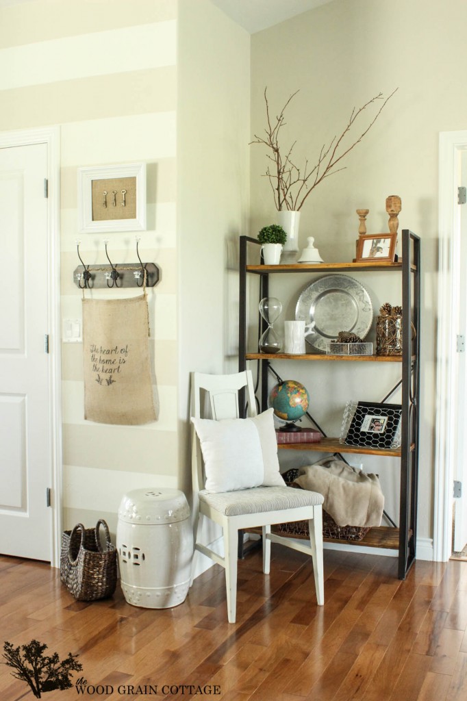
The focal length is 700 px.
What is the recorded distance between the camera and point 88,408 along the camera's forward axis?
3.22 meters

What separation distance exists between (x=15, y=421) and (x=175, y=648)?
146 centimetres

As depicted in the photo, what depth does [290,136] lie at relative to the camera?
375 centimetres

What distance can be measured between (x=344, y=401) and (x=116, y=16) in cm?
215

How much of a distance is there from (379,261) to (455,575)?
151 centimetres

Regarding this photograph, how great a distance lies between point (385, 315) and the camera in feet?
10.9

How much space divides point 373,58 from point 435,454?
2017 mm

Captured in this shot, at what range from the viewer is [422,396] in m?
3.50

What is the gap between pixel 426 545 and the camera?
11.5 ft

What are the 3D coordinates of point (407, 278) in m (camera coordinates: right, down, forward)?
(0.78, -0.32, 3.13)

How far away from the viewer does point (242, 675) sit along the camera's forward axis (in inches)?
90.4

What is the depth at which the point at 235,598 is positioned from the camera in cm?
274

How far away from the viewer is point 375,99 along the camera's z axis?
355cm

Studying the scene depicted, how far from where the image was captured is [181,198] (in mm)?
3078

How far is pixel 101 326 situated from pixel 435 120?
189 cm

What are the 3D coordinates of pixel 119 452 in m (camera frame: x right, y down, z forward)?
(-0.52, 0.46, 3.19)

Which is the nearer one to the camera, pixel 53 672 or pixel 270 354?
pixel 53 672

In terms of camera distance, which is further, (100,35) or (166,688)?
(100,35)

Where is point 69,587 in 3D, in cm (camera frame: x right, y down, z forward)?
(-70, 102, 302)

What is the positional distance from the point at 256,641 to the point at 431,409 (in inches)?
59.2
